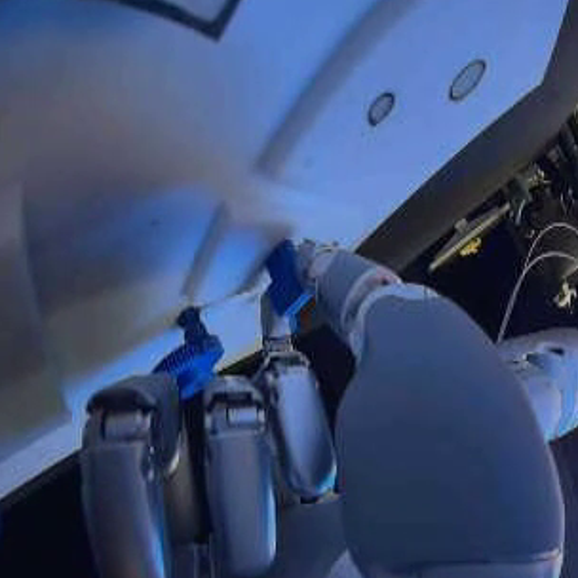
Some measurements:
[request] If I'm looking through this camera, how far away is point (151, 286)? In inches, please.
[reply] ~4.2 inches.
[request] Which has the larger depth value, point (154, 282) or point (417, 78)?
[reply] Point (154, 282).
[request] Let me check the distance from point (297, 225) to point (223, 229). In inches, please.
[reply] ~1.8 inches.
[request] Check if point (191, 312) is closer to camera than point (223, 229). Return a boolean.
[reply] False
